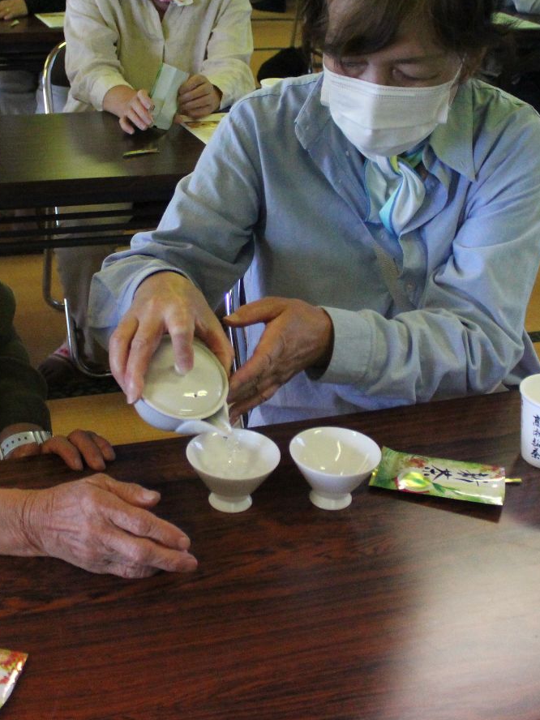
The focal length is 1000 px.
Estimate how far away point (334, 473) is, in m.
1.064
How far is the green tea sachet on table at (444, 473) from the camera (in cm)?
106.9
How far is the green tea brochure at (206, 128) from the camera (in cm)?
248.6
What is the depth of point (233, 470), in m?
1.032
